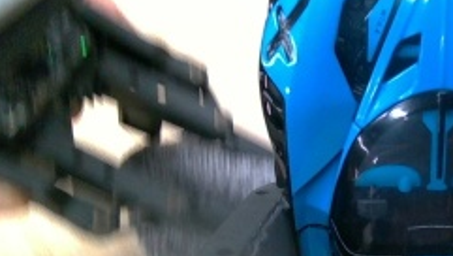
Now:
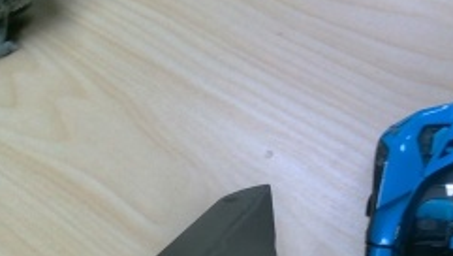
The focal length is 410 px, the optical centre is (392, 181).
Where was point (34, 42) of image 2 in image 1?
hidden
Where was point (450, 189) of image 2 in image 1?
moved
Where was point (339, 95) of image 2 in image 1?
out of view
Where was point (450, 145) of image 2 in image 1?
moved
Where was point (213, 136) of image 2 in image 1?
out of view
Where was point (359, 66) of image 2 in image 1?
out of view
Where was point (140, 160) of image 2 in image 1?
out of view
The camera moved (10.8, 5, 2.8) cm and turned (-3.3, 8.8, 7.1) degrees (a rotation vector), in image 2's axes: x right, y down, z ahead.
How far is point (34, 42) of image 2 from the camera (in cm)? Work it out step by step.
In image 1: hidden, so can't triangulate
Depth: about 22.0 cm
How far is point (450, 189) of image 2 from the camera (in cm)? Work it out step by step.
In image 1: it moved, so can't triangulate
Depth: about 13.4 cm
